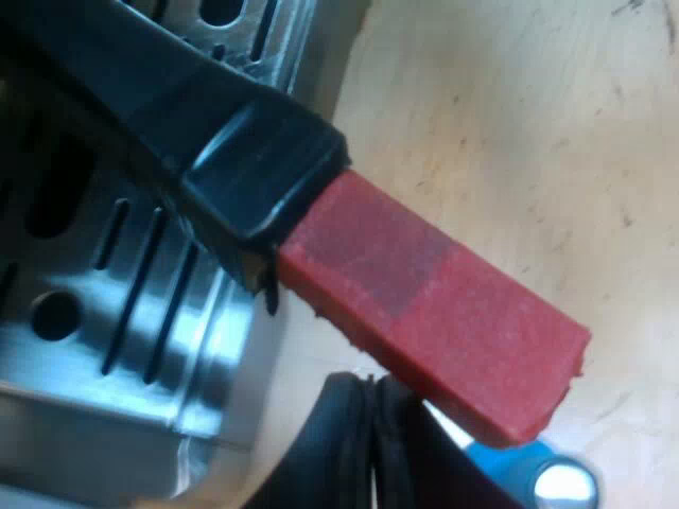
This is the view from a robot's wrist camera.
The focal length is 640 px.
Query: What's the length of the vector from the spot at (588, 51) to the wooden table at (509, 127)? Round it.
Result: 0.07 metres
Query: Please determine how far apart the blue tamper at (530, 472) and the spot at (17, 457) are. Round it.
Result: 0.17 metres
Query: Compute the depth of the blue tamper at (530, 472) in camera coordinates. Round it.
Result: 0.21 metres
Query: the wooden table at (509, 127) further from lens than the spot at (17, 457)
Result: Yep
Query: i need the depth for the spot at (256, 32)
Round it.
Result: 0.28 metres
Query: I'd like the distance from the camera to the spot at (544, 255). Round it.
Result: 0.31 metres
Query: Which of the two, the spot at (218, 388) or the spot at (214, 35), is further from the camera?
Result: The spot at (214, 35)
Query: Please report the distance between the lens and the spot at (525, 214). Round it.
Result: 0.31 metres
